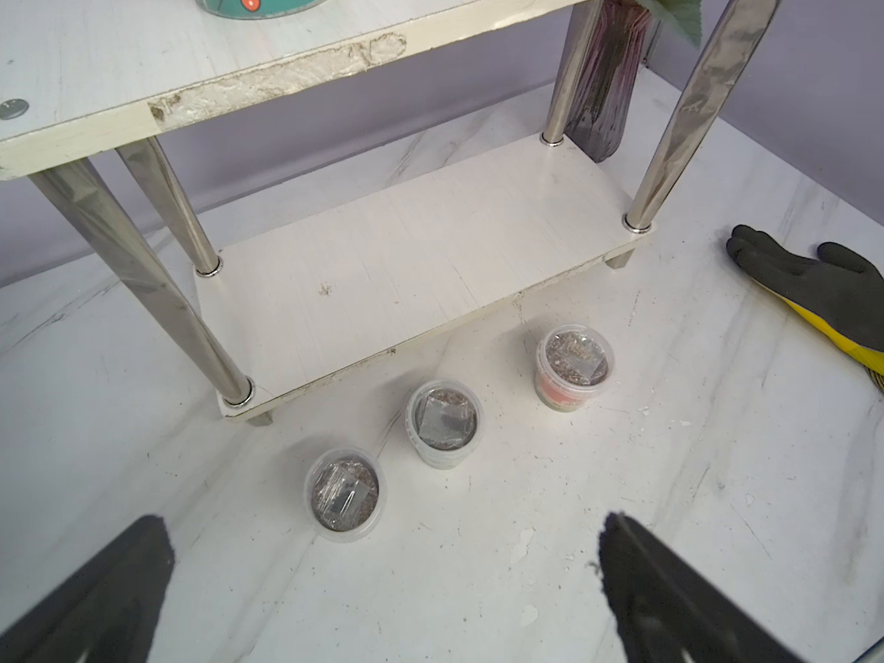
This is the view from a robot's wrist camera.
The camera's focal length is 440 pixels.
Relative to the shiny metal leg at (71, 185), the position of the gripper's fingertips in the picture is lower.
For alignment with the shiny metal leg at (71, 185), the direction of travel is left.
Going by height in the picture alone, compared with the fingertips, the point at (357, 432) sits higher.
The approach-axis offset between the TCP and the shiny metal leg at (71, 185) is 5.4 inches.
